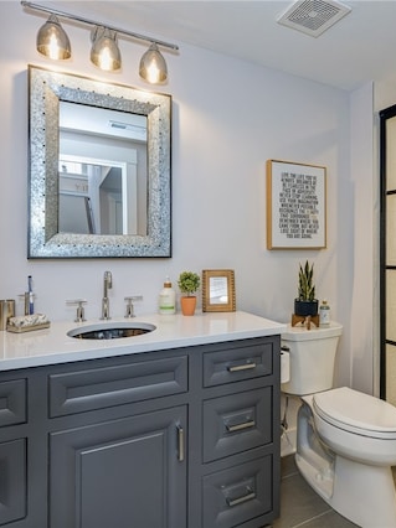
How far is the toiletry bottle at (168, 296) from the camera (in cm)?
184.1
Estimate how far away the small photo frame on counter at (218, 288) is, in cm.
198.9
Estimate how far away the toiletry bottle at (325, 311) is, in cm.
210.0
